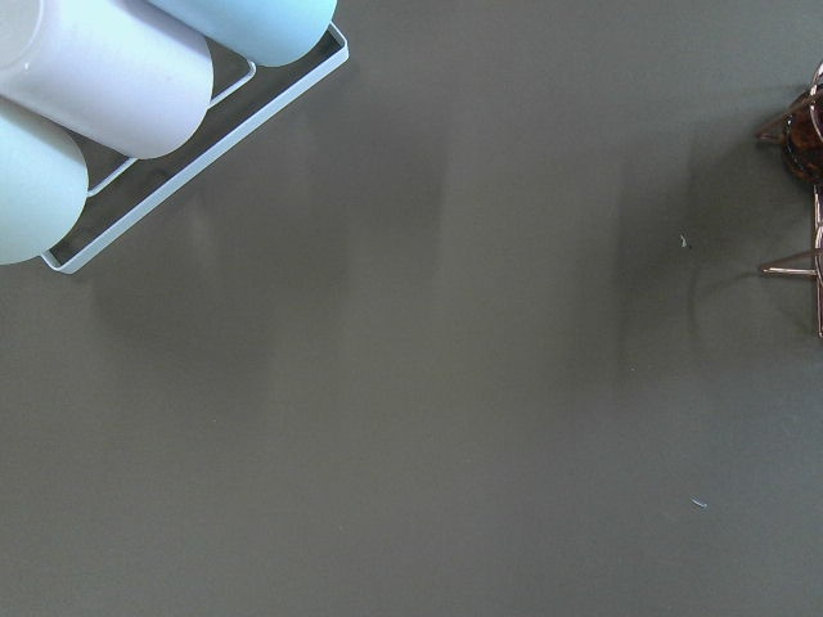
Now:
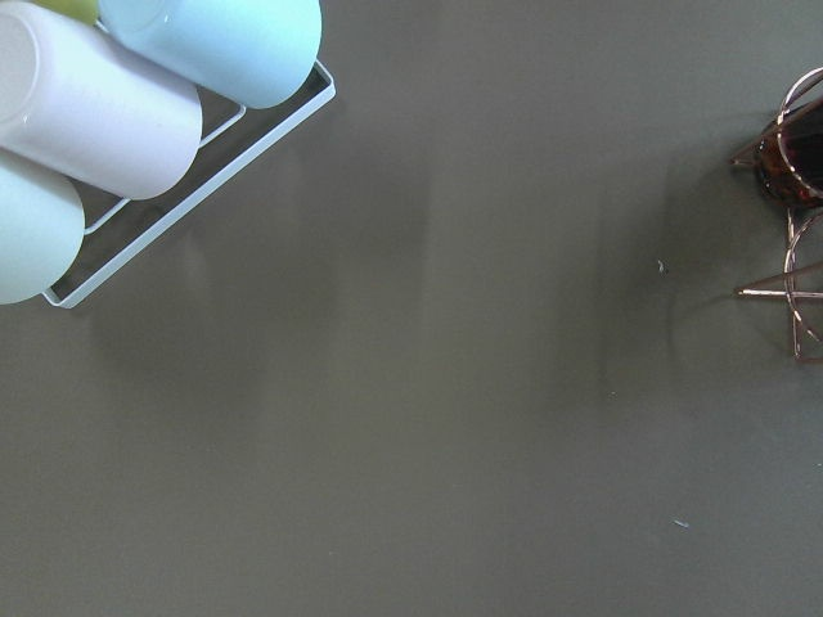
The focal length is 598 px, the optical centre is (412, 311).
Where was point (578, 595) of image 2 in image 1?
[590, 576]
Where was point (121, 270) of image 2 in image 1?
[125, 236]
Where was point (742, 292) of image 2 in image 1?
[767, 270]
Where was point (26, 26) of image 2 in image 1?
out of view
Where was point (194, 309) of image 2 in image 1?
[201, 277]
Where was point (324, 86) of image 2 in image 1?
[337, 49]
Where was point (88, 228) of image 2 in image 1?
[90, 189]
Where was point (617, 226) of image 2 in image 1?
[639, 200]
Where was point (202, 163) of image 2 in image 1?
[211, 125]
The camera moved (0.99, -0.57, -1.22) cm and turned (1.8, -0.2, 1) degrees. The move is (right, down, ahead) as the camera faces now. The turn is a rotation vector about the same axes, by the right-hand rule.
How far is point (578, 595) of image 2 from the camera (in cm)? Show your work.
Same point in image 1: (590, 576)
Lens distortion: small
Corrected for the turn = (590, 576) rotated by (-1.8, 0.2, -1) degrees = (600, 596)
Disparity in x = 600 - 578 = 22 px
Pixels from centre = 600 - 412 = 188 px
Depth = (focal length * move right - pixels from centre * move ahead) / disparity = (598 * 0.99 - 188 * (-1.22)) / 22 = (592.02 - (-229.36)) / 22 = 821.38 / 22 = 37.3 cm
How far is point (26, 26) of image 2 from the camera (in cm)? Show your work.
Same point in image 1: out of view, so can't triangulate
Depth: about 23.3 cm
